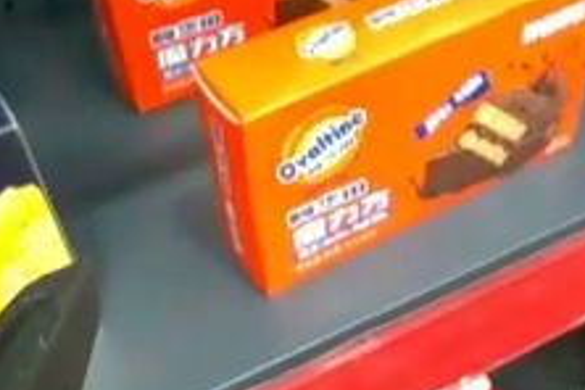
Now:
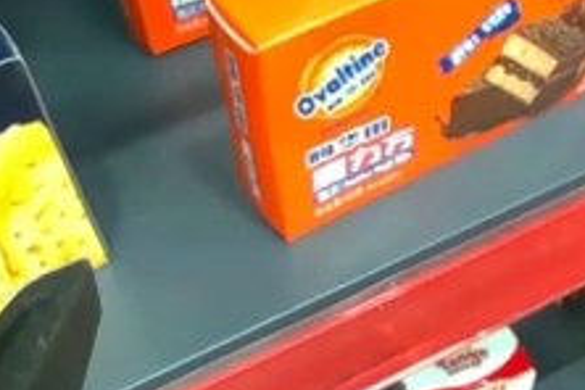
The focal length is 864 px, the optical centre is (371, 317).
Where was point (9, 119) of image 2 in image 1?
[4, 183]
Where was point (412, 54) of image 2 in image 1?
[388, 122]
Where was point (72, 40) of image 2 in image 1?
[61, 97]
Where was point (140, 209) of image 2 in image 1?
[128, 265]
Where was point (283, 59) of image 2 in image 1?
[266, 129]
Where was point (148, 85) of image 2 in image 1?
[136, 141]
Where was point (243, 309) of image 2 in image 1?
[226, 362]
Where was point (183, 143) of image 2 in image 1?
[168, 199]
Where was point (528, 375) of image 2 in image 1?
out of view
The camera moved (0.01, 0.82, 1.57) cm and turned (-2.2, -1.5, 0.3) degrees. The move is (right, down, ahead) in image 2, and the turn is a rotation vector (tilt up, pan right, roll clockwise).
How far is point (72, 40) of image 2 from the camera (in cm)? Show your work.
Same point in image 1: (61, 97)
Lens distortion: small
With the camera's turn undone = (61, 97) rotated by (2.2, 1.5, -0.3) degrees = (82, 65)
Disparity in y = 65 - 40 = 25 px
Pixels from centre = 65 - 317 = -252 px
Depth = (focal length * move down - pixels from centre * move ahead) / disparity = (864 * 0.82 - (-252) * 1.57) / 25 = (708.48 - (-395.64)) / 25 = 1104.12 / 25 = 44.2 cm
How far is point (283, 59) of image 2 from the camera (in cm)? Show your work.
Same point in image 1: (266, 129)
Lens distortion: small
With the camera's turn undone = (266, 129) rotated by (2.2, 1.5, -0.3) degrees = (287, 95)
Disparity in y = 95 - 59 = 36 px
Pixels from centre = 95 - 317 = -222 px
Depth = (focal length * move down - pixels from centre * move ahead) / disparity = (864 * 0.82 - (-222) * 1.57) / 36 = (708.48 - (-348.54)) / 36 = 1057.02 / 36 = 29.4 cm
